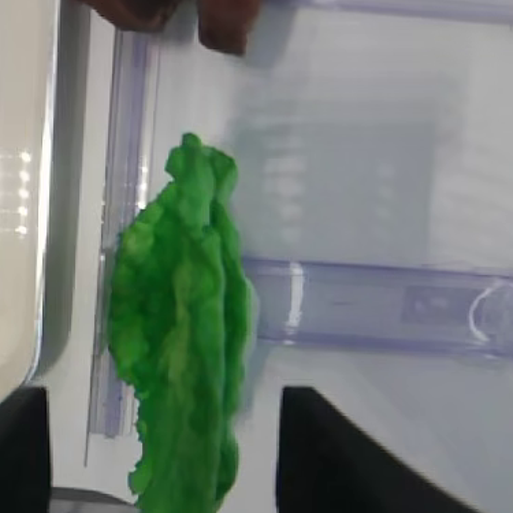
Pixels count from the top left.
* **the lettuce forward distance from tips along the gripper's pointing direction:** 2 in
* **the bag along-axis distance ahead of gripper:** no bag in view
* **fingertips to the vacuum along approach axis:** not in the image
